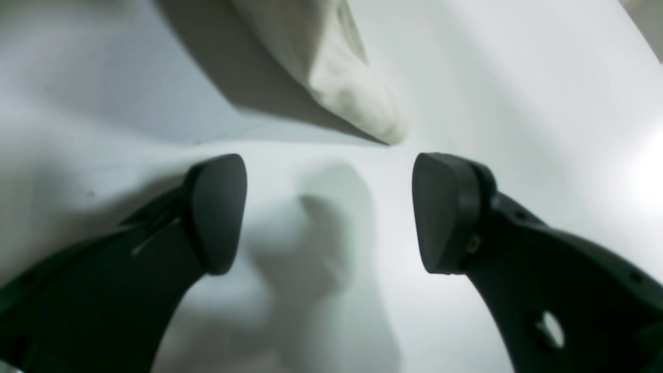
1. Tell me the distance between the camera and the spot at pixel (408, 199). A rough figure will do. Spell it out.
sixteen centimetres
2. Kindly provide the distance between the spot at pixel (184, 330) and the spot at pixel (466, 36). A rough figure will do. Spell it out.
twenty-seven centimetres
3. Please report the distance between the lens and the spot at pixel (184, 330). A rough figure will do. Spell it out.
eleven centimetres
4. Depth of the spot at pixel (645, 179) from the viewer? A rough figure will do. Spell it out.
twenty-five centimetres
